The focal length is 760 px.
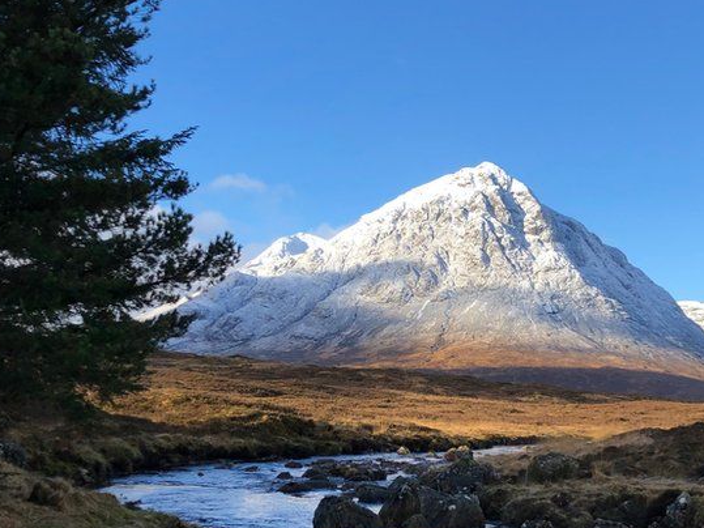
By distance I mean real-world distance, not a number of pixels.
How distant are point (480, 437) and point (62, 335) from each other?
5890cm

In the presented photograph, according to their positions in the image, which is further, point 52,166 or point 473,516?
point 473,516

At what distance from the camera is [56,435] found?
138ft

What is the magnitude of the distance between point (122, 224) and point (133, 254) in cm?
72

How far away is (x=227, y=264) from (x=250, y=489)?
74.8ft

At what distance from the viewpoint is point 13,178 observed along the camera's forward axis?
631 inches

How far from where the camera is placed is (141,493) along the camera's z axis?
1410 inches

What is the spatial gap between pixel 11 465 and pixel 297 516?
1090 centimetres

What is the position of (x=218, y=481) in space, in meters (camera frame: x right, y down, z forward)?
(-6.90, 11.58, 41.34)

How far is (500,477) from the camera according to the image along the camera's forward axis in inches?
1446

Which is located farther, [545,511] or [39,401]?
[545,511]

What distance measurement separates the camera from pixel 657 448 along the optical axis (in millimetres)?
40002

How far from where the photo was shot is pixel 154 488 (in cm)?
3777

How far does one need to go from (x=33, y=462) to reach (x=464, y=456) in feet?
78.0

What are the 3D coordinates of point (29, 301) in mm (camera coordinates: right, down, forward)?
(-5751, 698, 14653)

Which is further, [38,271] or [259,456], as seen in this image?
[259,456]

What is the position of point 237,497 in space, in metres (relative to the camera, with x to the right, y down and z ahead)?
(-5.17, 10.81, 35.87)

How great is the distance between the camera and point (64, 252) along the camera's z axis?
15992 mm

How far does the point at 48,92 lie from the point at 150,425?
45.4 m

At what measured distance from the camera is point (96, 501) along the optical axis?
23.6 meters

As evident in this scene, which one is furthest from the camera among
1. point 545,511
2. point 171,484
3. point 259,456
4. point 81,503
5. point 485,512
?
point 259,456

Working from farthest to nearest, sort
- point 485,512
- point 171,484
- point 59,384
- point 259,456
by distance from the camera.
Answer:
1. point 259,456
2. point 171,484
3. point 485,512
4. point 59,384

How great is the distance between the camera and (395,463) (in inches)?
1947
